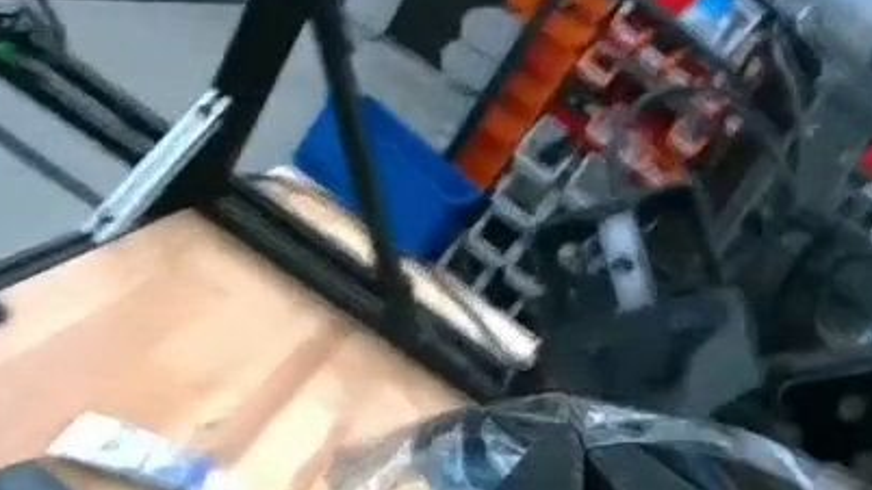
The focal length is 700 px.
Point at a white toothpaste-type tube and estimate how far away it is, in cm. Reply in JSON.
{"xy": [103, 443], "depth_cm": 38.9}
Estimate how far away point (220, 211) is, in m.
0.621
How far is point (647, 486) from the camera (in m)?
0.080
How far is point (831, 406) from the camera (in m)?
0.222
